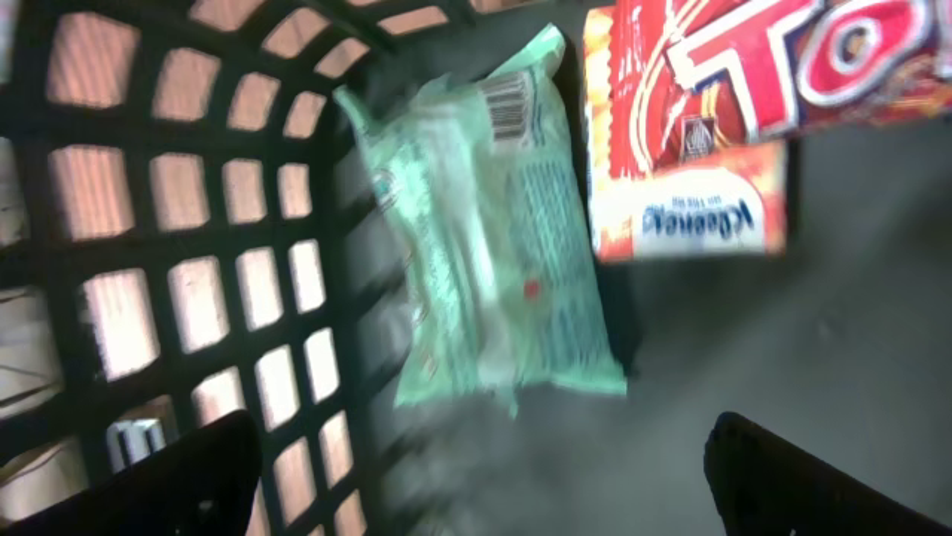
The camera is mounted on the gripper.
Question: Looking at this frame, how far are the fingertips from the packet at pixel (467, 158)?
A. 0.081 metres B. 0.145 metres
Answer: A.

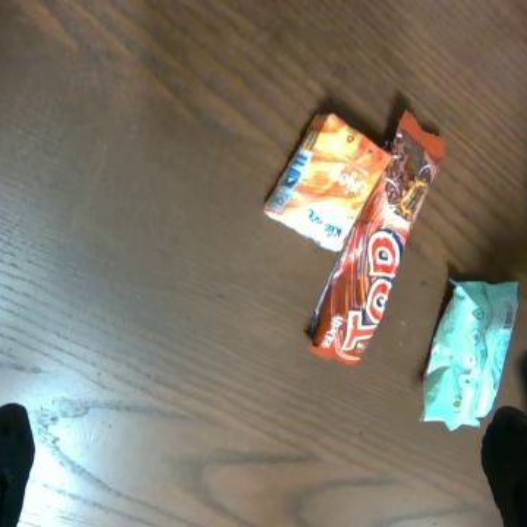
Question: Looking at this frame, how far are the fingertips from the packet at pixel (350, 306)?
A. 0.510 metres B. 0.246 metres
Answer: B.

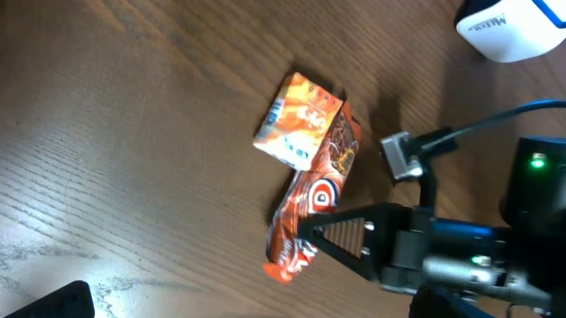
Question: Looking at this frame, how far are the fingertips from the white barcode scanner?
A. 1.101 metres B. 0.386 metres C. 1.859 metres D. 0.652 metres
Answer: B.

